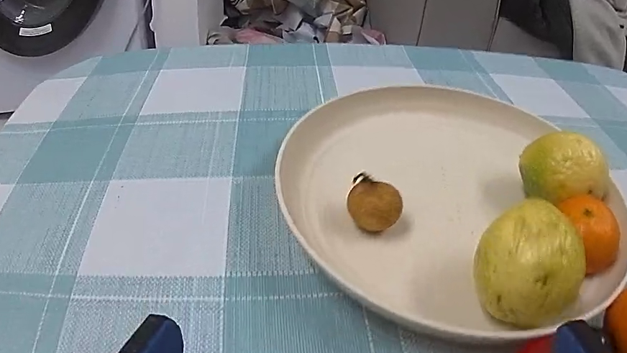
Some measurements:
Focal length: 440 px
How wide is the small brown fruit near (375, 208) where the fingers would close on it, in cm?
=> around 2.8 cm
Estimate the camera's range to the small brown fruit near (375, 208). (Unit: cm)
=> around 21.1 cm
